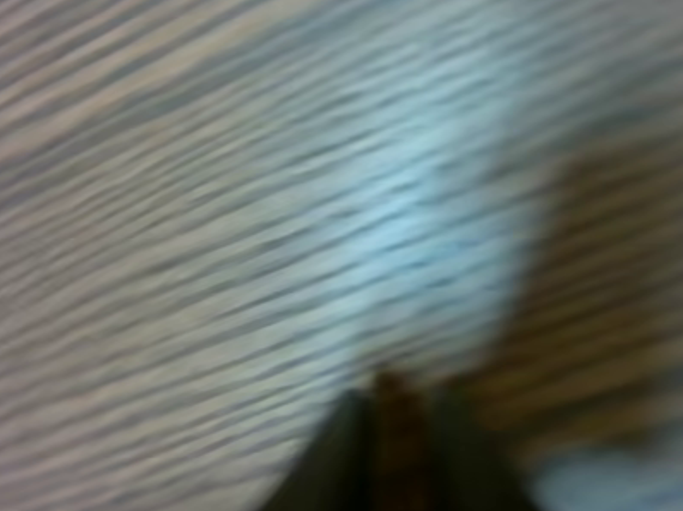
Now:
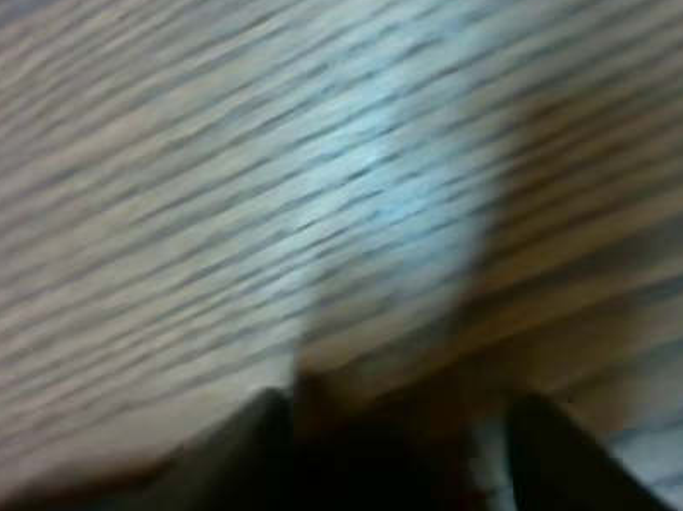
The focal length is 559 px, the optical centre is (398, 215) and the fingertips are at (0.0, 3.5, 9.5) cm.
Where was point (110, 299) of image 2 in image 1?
[198, 383]
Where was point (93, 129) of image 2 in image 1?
[196, 225]
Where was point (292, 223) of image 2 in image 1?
[374, 324]
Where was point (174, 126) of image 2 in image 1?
[269, 228]
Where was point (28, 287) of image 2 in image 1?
[123, 367]
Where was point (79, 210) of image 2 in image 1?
[176, 299]
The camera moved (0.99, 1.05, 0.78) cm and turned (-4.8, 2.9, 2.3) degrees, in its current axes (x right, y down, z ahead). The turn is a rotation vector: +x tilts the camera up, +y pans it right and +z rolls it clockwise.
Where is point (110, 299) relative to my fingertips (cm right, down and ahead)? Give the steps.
Same point in image 1: (198, 383)
Lens distortion: small
With the camera's turn undone = (198, 383) rotated by (4.8, -2.9, -2.3) degrees = (176, 344)
Parallax in x = 176 − 110 = 66 px
Pixels from centre = 176 − 398 = -222 px
Depth = (focal length × move right − pixels from centre × move ahead) ÷ parallax = (559 × 0.99 − (-222) × 0.78) ÷ 66 = (553.41 − (-173.16)) ÷ 66 = 726.57 ÷ 66 = 11.0 cm
Right of the camera = (x − centre x) × depth ÷ focal length = (110 − 398) × 11.0 ÷ 559 = -5.7 cm
Down from the camera = (y − centre y) × depth ÷ focal length = (299 − 215) × 11.0 ÷ 559 = 1.7 cm
Offset = (right, down, depth) − fingertips = (-5.7, 1.7, 11.0) − (0.0, 3.5, 9.5) = (-5.7, -1.8, 1.5) cm
Between the fingers? no
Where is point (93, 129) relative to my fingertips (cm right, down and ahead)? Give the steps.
Same point in image 1: (196, 225)
Lens distortion: small
With the camera's turn undone = (196, 225) rotated by (4.8, -2.9, -2.3) degrees = (163, 187)
Parallax in x = 163 − 93 = 70 px
Pixels from centre = 163 − 398 = -235 px
Depth = (focal length × move right − pixels from centre × move ahead) ÷ parallax = (559 × 0.99 − (-235) × 0.78) ÷ 70 = (553.41 − (-183.3)) ÷ 70 = 736.71 ÷ 70 = 10.5 cm
Right of the camera = (x − centre x) × depth ÷ focal length = (93 − 398) × 10.5 ÷ 559 = -5.7 cm
Down from the camera = (y − centre y) × depth ÷ focal length = (129 − 215) × 10.5 ÷ 559 = -1.6 cm
Offset = (right, down, depth) − fingertips = (-5.7, -1.6, 10.5) − (0.0, 3.5, 9.5) = (-5.7, -5.1, 1.0) cm
Between the fingers? no
